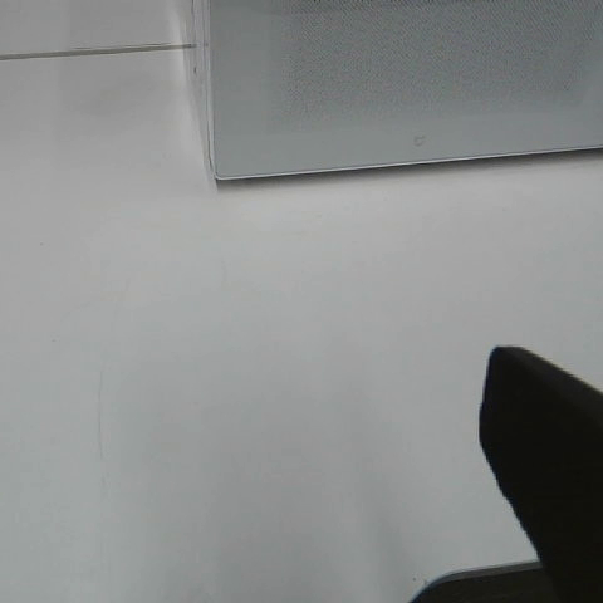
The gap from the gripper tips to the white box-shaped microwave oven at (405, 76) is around 425 mm.
